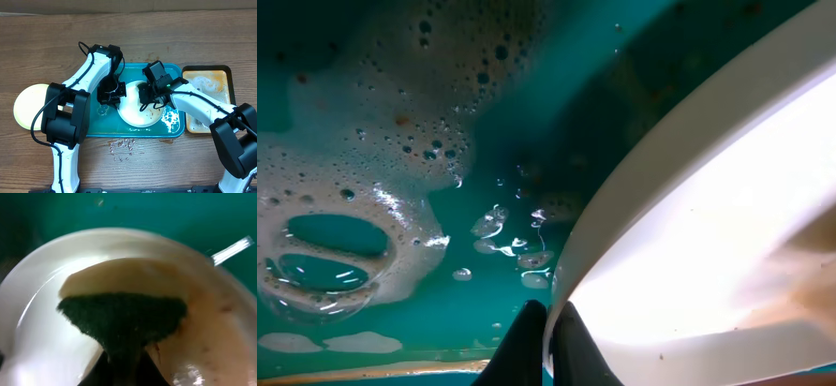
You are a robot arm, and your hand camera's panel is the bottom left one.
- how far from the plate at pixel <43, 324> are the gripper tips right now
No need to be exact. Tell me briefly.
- I estimate 7cm.
